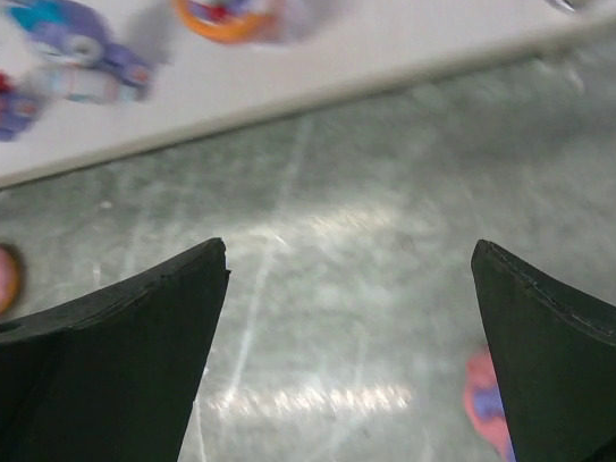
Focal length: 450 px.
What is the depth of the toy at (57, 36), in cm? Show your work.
Actual size: about 3.4 cm
Edge pixels: (38, 54), (89, 7)
Size in the image = sqrt((89 - 38)^2 + (54 - 7)^2) = 69 px
Depth = focal length * actual size / size in the image = 450 * 3.4 / 69 = 22.2 cm
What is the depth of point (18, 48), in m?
0.28
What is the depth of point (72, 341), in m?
0.07
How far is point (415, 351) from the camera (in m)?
0.26
